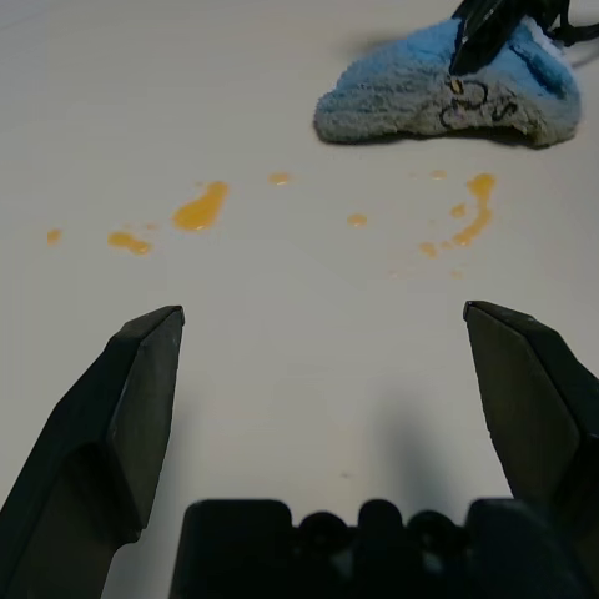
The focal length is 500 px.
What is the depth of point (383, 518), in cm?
6.3
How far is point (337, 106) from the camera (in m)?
0.289
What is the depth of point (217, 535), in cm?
6.1
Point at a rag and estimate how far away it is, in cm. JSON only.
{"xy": [396, 90], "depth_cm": 28.0}
